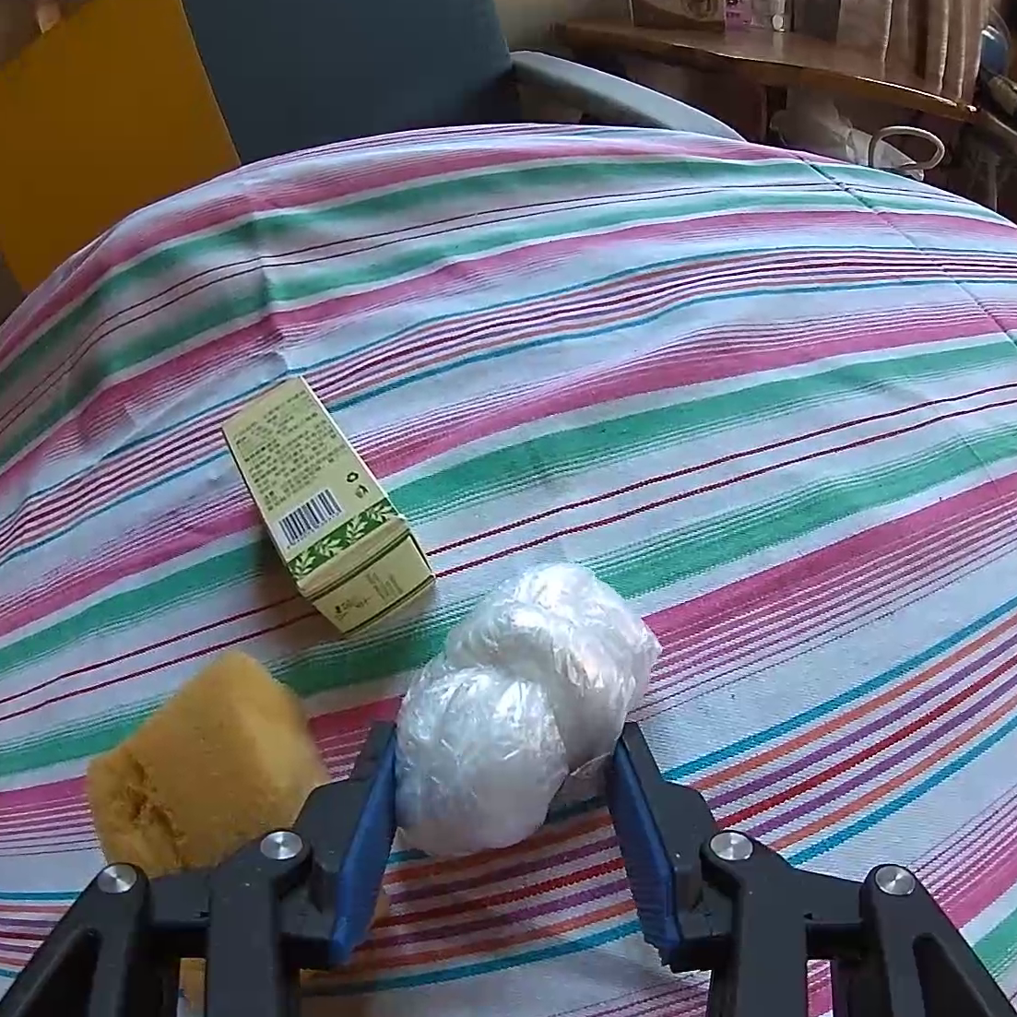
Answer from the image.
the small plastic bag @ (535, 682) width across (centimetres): 3
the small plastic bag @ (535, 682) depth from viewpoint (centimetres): 10
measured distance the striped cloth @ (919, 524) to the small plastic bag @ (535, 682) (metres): 0.13
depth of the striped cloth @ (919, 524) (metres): 0.14
